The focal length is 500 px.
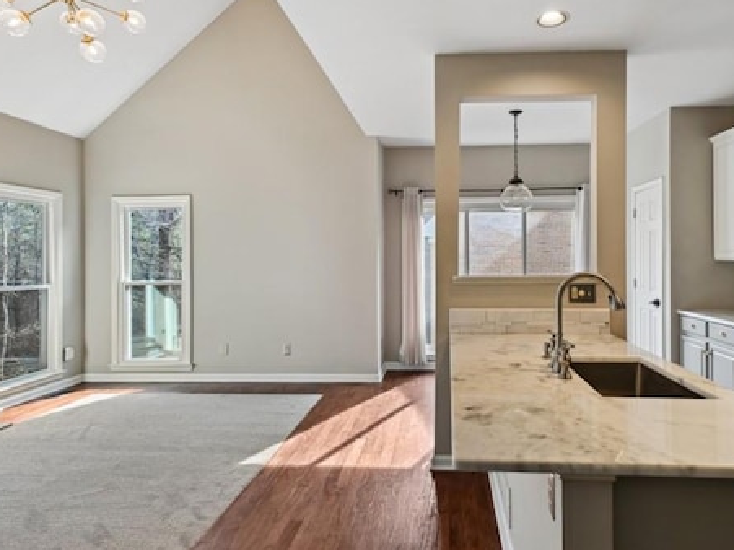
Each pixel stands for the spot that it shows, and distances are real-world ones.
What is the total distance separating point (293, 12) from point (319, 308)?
3.39 meters

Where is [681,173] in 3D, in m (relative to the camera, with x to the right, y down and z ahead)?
(2.68, -0.87, 3.94)

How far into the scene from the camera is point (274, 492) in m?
2.98

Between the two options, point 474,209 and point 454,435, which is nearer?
point 454,435

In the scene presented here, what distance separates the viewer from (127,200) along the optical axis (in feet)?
18.7

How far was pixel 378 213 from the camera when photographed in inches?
212

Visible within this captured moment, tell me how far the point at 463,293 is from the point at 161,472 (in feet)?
7.12

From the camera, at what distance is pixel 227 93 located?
5.45 metres

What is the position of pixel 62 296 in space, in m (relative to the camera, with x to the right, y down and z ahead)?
(-3.12, 0.21, 5.54)

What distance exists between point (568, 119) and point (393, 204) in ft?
7.14

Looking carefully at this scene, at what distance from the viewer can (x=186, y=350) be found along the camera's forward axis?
18.6 ft

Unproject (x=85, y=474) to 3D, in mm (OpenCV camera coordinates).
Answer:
(-1708, 1216, 3322)

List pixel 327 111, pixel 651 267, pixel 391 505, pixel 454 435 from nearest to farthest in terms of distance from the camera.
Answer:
1. pixel 454 435
2. pixel 391 505
3. pixel 651 267
4. pixel 327 111

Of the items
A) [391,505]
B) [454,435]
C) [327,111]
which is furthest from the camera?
[327,111]

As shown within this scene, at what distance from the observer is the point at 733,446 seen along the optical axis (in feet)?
3.33

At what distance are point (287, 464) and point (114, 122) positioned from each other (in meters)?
4.31

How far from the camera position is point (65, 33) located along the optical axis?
172 inches

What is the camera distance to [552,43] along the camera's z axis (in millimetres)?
2653

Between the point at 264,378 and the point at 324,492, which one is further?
the point at 264,378

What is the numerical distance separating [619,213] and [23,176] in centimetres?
526

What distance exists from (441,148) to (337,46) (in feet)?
2.81

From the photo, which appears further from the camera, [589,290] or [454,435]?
[589,290]

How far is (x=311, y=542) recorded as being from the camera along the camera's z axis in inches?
96.6
